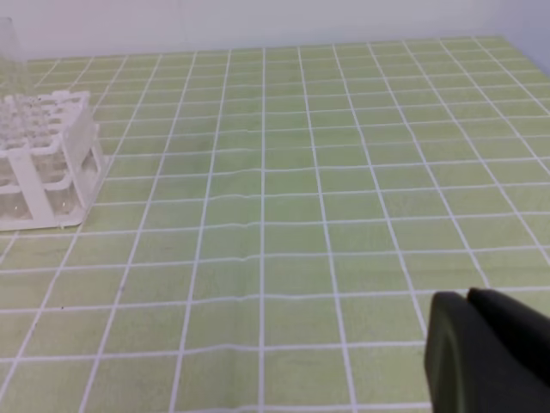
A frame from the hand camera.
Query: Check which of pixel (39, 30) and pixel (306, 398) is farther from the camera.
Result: pixel (39, 30)
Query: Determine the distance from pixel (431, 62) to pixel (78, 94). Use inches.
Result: 16.6
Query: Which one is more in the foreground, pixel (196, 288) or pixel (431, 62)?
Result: pixel (196, 288)
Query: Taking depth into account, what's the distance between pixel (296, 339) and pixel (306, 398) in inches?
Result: 1.6
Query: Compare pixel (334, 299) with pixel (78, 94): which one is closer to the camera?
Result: pixel (334, 299)
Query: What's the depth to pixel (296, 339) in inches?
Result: 11.8
